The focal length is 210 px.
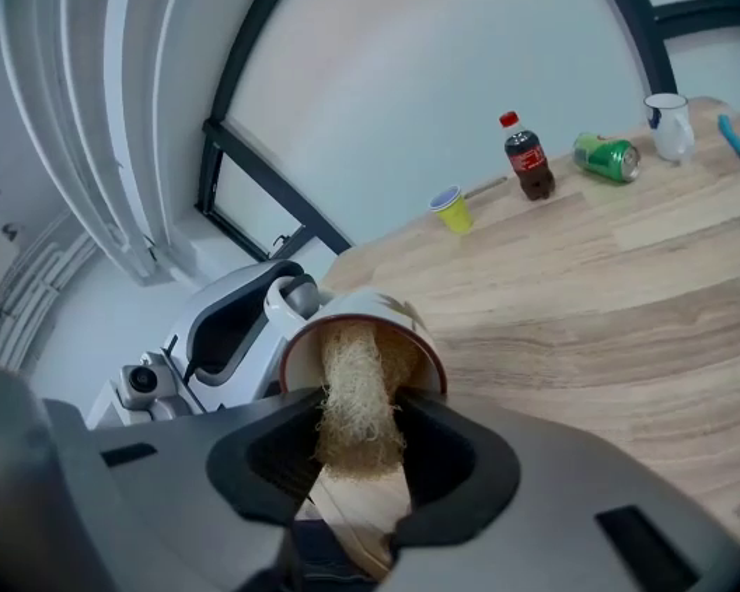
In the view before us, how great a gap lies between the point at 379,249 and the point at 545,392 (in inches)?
23.45

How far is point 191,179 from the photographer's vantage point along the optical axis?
1.142 m

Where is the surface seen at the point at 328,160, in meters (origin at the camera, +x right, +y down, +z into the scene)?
(-0.198, -0.657, 0.900)

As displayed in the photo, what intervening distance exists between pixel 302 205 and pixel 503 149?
105.5cm

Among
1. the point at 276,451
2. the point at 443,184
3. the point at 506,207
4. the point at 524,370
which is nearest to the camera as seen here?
the point at 276,451

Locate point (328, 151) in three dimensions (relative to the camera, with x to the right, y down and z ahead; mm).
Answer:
(-193, -680, 864)

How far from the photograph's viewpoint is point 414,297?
1.360ft

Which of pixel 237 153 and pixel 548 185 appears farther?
pixel 237 153

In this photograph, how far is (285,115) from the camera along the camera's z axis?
0.755 m

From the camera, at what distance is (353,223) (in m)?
1.189

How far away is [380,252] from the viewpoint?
2.197ft

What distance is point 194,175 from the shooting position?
1128 mm

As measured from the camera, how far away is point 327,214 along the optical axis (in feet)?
3.963

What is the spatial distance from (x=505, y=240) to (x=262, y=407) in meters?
0.398

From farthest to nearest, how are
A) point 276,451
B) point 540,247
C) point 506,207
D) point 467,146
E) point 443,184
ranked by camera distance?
point 443,184 > point 467,146 > point 506,207 > point 540,247 > point 276,451

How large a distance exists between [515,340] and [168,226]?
2402mm

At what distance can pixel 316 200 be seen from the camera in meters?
1.142

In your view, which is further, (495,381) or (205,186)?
(205,186)

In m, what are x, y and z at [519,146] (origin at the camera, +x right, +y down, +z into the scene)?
(0.242, -0.237, 0.254)

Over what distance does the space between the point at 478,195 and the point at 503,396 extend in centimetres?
46.6

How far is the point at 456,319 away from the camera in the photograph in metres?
0.308

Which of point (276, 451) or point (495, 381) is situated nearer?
point (276, 451)

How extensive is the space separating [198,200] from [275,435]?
2203mm
